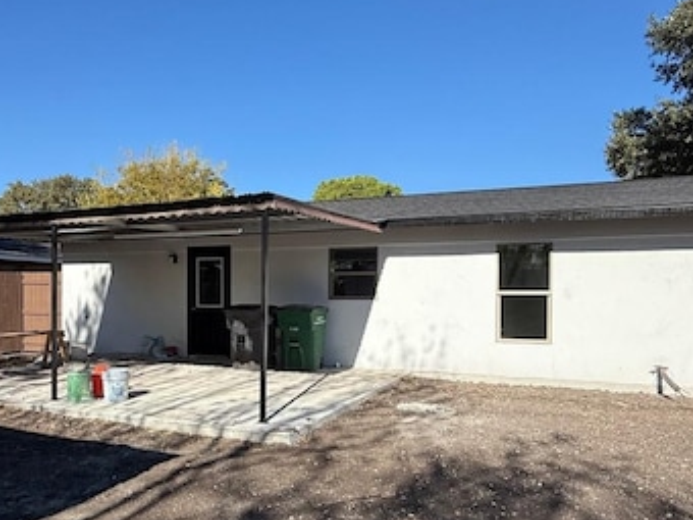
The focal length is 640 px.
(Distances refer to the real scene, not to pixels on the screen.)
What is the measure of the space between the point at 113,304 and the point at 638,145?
16.2 metres

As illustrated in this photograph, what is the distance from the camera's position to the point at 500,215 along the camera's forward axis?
8932 millimetres

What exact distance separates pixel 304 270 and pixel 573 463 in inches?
244

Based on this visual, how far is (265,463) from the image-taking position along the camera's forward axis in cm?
513

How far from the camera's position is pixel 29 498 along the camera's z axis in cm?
429

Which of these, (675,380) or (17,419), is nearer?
(17,419)

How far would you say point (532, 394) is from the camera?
27.7 feet

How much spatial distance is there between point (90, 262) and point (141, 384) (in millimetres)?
5335

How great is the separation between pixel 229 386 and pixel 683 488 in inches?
217

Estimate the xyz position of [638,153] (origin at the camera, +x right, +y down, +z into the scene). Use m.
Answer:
(8.92, -3.19, 20.51)

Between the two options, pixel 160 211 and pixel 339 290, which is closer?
pixel 160 211

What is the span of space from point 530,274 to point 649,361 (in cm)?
189

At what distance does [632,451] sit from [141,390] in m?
5.69

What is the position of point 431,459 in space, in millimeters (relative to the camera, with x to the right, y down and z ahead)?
(691, 1662, 5259)

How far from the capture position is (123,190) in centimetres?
3018

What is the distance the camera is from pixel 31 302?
1382 centimetres

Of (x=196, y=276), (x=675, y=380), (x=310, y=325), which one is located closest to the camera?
(x=675, y=380)

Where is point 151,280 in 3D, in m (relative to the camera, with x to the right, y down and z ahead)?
(-3.82, 0.41, 12.31)

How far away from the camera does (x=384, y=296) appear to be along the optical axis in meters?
10.1

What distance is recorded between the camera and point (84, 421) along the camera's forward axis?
21.7 ft

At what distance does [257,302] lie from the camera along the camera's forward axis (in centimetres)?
1106

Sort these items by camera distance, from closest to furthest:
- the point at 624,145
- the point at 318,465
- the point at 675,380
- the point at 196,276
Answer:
the point at 318,465, the point at 675,380, the point at 196,276, the point at 624,145
